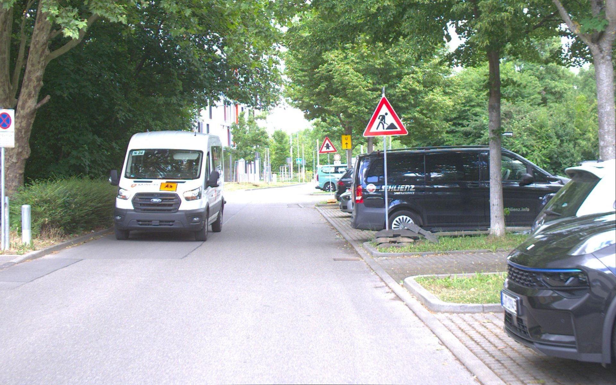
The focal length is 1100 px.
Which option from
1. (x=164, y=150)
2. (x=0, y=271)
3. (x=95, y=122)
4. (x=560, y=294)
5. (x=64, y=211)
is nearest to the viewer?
(x=560, y=294)

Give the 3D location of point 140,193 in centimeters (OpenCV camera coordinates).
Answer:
(-361, 11, 2396)

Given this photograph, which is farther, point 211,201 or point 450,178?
point 211,201

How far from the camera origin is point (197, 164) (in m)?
25.6

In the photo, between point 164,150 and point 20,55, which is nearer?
point 164,150

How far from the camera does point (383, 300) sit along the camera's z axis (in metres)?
13.2

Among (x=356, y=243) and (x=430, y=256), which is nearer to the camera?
(x=430, y=256)

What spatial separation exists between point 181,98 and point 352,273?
60.2 ft

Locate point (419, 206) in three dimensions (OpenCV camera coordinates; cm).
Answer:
(231, 36, 2242)

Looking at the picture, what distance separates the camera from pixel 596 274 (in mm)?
6913

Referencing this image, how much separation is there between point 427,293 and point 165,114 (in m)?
22.1

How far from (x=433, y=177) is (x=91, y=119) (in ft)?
44.5

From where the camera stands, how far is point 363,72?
45434mm

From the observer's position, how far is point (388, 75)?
47.0 m

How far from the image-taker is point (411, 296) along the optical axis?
13096 mm

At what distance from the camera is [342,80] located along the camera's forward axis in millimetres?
47848

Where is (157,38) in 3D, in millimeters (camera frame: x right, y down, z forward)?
(-4475, -4481, 33176)

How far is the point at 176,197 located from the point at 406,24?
20.5 feet

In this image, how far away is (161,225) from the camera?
2378 centimetres

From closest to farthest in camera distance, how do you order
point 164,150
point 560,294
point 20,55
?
point 560,294 < point 164,150 < point 20,55

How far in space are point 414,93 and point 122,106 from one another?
15226mm

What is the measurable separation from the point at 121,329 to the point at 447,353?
333cm

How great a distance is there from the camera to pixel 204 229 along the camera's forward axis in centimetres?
2430
